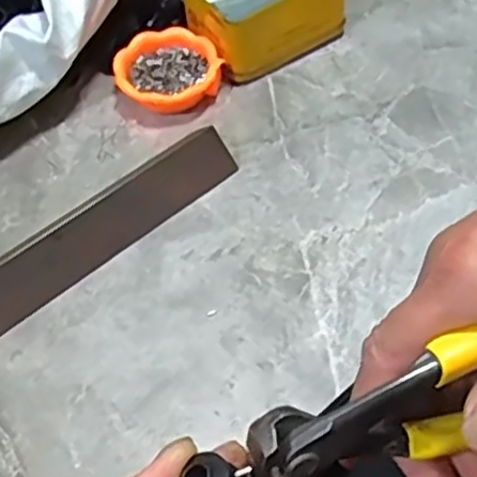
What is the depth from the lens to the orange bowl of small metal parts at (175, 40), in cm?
55.2
